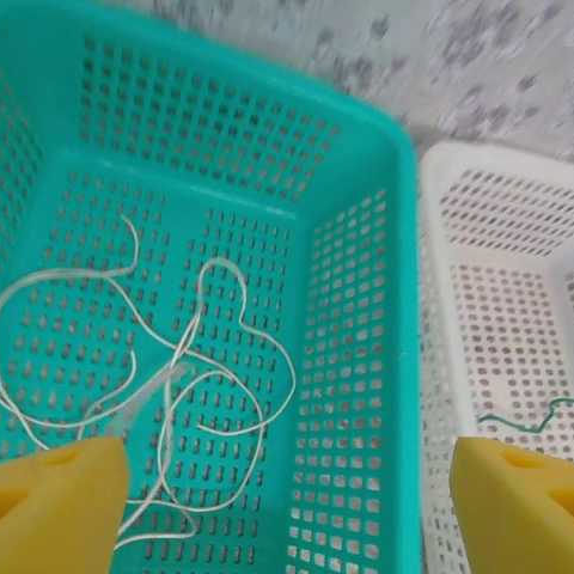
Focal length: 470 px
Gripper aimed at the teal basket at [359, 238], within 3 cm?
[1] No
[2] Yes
[1]

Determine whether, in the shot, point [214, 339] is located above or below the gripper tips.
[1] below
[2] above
[2]

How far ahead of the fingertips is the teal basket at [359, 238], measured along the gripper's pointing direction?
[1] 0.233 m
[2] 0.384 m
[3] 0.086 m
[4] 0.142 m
[1]

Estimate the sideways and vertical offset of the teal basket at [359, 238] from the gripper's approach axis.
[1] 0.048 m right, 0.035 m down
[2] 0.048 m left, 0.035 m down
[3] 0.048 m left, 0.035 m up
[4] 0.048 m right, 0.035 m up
[1]

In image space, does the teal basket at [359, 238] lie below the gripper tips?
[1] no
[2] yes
[1]

